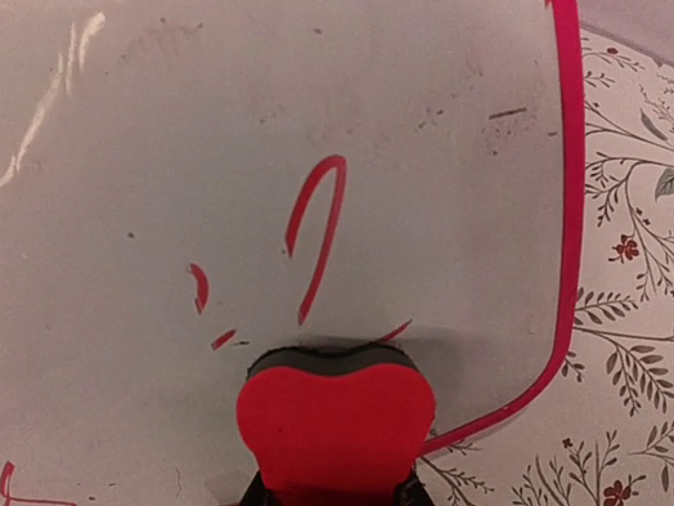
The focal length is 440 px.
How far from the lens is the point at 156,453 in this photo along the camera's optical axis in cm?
10.4

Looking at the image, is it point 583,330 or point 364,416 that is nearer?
point 364,416

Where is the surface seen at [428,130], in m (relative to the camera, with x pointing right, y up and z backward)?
(0.017, 0.022, -0.076)

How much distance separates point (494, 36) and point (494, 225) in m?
0.039

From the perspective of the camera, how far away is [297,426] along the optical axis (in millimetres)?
78

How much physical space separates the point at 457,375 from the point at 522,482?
0.069 metres

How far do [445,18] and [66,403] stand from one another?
0.116m

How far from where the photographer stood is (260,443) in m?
0.078

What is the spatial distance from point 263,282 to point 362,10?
5.3cm

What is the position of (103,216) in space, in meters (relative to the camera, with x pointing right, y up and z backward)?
(-0.042, 0.007, -0.071)

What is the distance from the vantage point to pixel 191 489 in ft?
0.380

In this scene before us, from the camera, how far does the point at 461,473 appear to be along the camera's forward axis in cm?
14.4

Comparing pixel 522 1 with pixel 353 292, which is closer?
pixel 522 1

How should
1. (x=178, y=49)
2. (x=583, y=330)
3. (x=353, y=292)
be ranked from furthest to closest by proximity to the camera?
(x=583, y=330), (x=353, y=292), (x=178, y=49)

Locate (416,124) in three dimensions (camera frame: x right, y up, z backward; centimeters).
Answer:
(1.4, 2.3, -7.5)

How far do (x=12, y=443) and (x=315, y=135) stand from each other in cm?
11.4

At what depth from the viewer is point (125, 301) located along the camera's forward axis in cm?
8.0

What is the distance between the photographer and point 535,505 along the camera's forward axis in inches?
5.27

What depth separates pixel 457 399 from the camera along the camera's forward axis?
120 mm

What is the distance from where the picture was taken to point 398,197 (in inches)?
3.21

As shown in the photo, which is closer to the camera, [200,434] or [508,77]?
[508,77]

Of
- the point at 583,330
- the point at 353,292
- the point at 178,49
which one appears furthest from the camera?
the point at 583,330

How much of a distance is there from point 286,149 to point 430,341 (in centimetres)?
5.8
